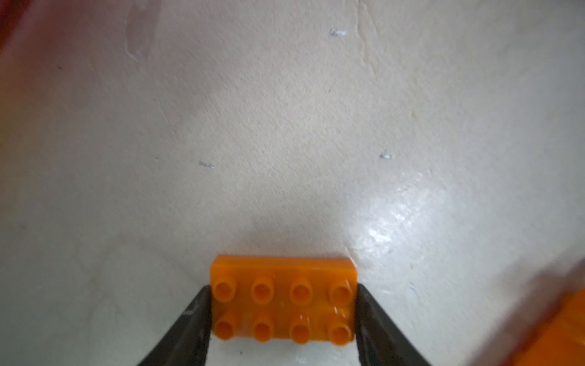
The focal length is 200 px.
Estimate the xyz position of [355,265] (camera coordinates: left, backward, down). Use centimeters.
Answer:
(-3.5, -9.5, 3.9)

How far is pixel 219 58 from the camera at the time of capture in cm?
9.0

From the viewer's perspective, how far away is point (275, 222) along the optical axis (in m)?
0.096

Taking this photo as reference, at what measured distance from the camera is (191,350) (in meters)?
0.069

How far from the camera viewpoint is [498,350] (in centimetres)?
9.6

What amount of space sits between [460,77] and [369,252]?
0.080m

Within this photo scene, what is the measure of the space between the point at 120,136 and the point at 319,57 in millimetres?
96

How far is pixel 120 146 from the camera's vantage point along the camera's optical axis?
0.316 feet

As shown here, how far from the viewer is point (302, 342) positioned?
0.085 metres

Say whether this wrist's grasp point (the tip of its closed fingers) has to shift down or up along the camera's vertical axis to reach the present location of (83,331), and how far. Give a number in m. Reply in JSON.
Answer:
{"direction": "down", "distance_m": 0.025}

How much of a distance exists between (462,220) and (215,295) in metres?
0.111

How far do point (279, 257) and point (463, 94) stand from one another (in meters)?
0.104

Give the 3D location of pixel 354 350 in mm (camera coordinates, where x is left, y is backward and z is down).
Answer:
(-36, -100, 79)

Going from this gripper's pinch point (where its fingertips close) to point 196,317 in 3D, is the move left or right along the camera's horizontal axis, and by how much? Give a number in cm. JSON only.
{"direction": "left", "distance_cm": 2.9}

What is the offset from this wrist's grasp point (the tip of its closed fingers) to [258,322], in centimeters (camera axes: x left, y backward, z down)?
(0.8, 1.0, 0.5)

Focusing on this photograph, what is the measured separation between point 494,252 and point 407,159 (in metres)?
0.056

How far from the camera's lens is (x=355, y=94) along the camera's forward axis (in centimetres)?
8.8

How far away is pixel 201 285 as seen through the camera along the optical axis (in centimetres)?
10.1

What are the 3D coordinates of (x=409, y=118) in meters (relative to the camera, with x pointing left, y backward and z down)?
(-0.055, -0.088, -0.023)

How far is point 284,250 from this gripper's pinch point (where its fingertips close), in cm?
1.9

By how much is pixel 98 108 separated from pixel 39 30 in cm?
4.2

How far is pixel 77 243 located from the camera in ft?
0.336
